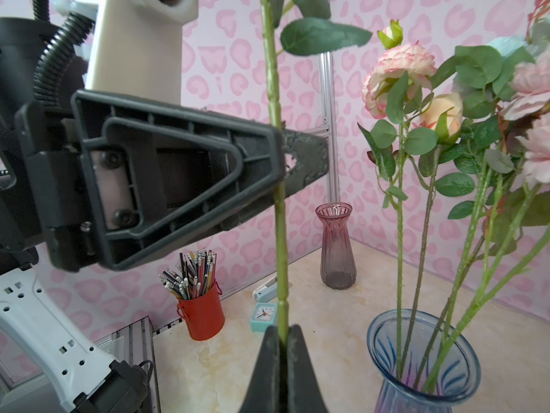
distance camera the surface at (237, 344)
No need to be exact. Reply in plain English. Answer: Along the camera's viewing axis, the surface at (237, 344) is 540 millimetres out.
Is it the surface at (289, 82) or the surface at (111, 382) that's farther from the camera? Reply in plain English. Answer: Seen from the camera, of the surface at (289, 82) and the surface at (111, 382) the further one is the surface at (289, 82).
How far back from the surface at (252, 26) is the surface at (351, 124) along the optical axis? No need to be exact. Reply in plain English. Answer: Relative to the camera, the surface at (351, 124) is deeper than the surface at (252, 26) by 123 millimetres.
how far away is the surface at (372, 311) from the camera in this shot
No need to be exact. Reply in plain English. Answer: The depth of the surface at (372, 311) is 562 millimetres.
Estimate depth: the surface at (55, 334). No need to be exact. Reply in plain English. Answer: The depth at the surface at (55, 334) is 327 millimetres.
